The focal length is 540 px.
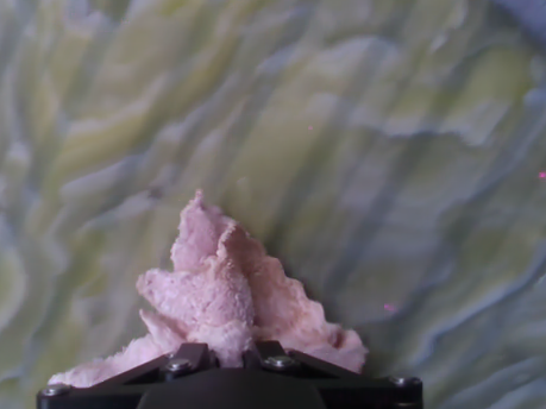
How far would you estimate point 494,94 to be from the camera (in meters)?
0.263

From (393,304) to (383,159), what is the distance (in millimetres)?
74

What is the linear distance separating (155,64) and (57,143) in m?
0.062

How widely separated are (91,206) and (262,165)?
88 millimetres

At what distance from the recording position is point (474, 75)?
262 mm

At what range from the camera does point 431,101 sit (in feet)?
0.863

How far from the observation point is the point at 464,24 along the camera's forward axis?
258mm

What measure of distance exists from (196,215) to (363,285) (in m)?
0.098

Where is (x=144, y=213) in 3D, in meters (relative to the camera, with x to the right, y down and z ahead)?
(-0.065, 0.004, 0.267)

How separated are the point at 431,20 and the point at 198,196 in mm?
138

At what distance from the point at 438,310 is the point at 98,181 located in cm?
18.3

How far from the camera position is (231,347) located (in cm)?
16.4

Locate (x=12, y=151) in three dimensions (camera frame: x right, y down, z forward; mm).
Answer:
(-129, -26, 261)

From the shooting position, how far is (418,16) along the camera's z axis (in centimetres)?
25.7

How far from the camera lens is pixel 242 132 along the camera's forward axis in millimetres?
263

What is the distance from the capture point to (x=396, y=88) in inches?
10.31

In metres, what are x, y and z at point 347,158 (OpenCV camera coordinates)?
(0.037, -0.022, 0.266)

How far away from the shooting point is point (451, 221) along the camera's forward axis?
272 mm
